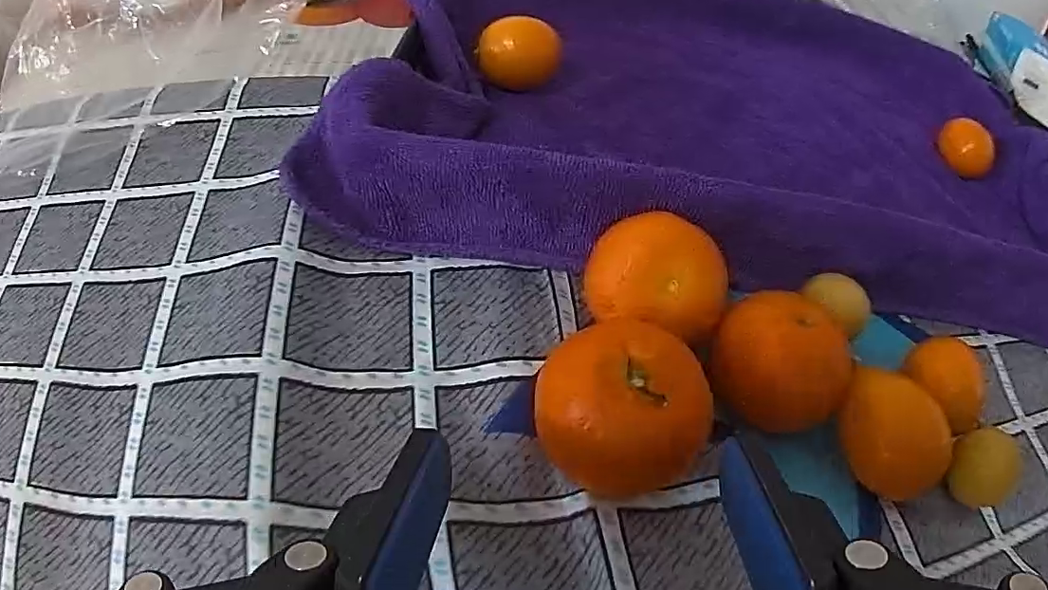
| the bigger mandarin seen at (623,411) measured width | 0.039m. |
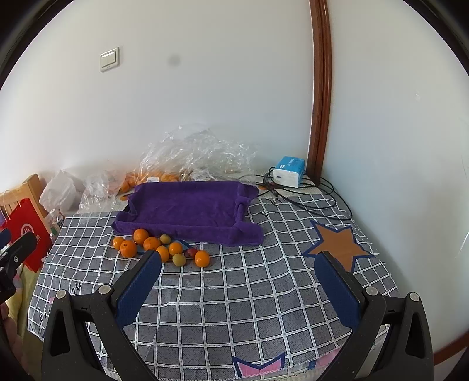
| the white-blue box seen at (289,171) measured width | 0.095m. |
